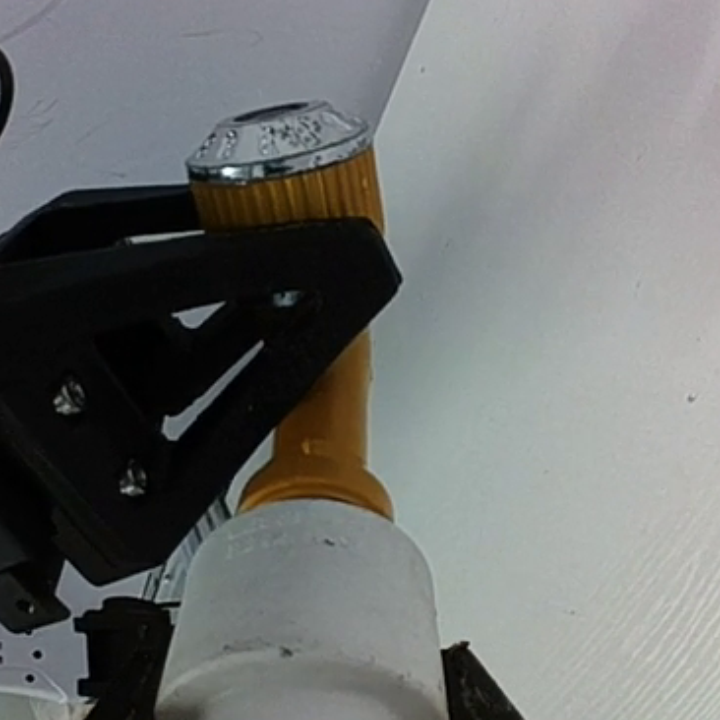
With pixel rows counted downward from the top edge, which has the smaller row number, the silver cap @ x=294, y=138 or the white fitting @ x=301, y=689?

the silver cap

Suppose the white fitting were placed in the silver cap @ x=294, y=138's spot. Would it appear larger in the camera image than it does now?

no

If the photo were rotated 90 degrees clockwise, which would be further right: the silver cap @ x=294, y=138 or the white fitting?

the silver cap

To touch the white fitting, would the camera have to travel farther than the silver cap @ x=294, y=138 is from it?

no

